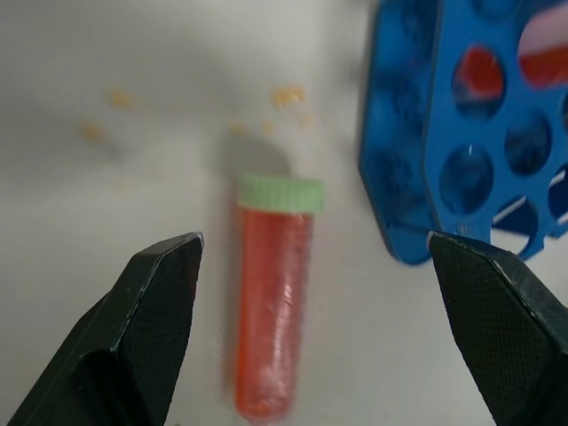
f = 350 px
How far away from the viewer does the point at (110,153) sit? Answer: It's about 0.128 m away.
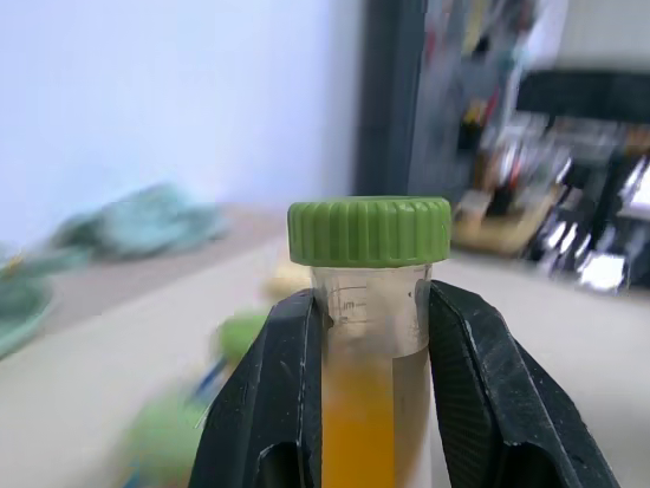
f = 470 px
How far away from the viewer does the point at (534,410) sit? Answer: It's about 0.061 m away.
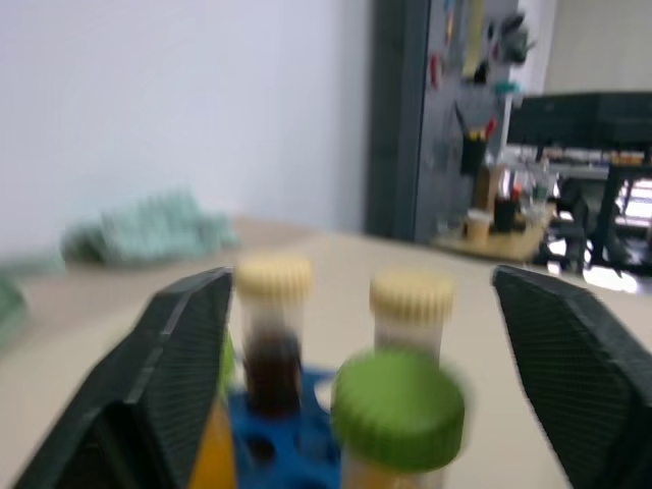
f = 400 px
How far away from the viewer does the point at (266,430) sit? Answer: It's about 0.183 m away.
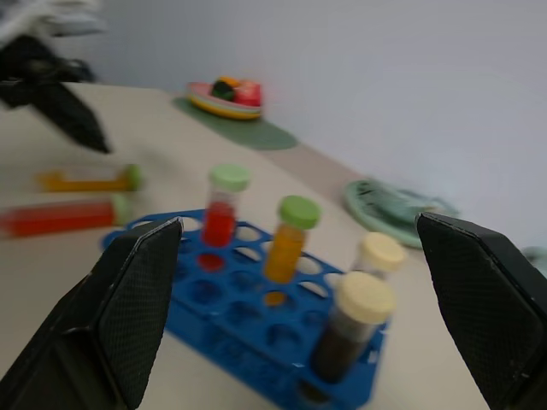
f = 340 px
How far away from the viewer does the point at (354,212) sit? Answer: It's about 0.528 m away.
